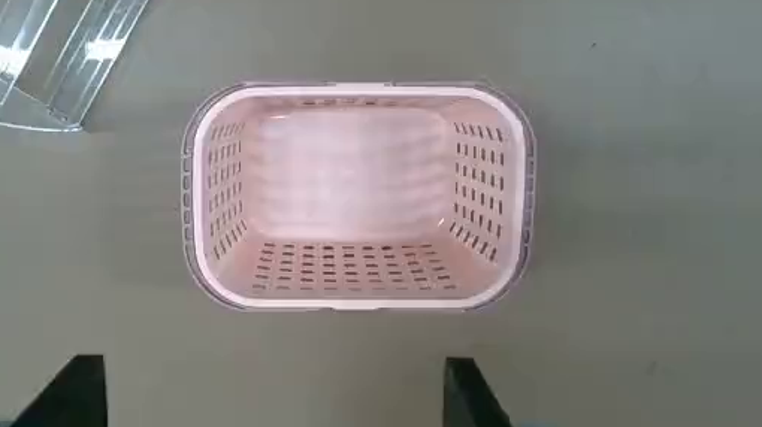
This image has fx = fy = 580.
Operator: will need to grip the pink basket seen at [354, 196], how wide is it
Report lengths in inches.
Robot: Around 7.8 in across.
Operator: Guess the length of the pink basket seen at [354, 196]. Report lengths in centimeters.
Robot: 29.7 cm end to end.
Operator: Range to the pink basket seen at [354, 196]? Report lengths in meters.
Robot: Its depth is about 0.667 m.
